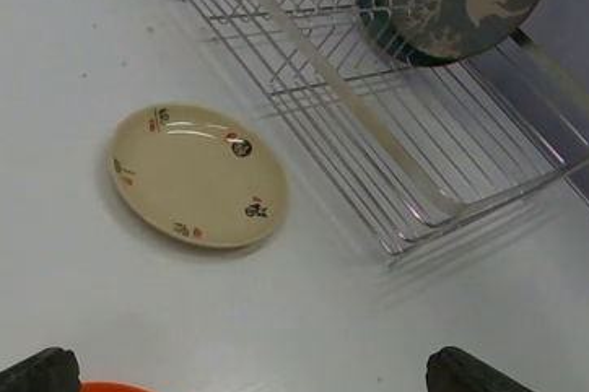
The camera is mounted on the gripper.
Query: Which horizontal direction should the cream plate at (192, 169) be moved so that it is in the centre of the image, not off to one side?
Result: right
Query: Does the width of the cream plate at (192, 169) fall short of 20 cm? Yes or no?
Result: yes
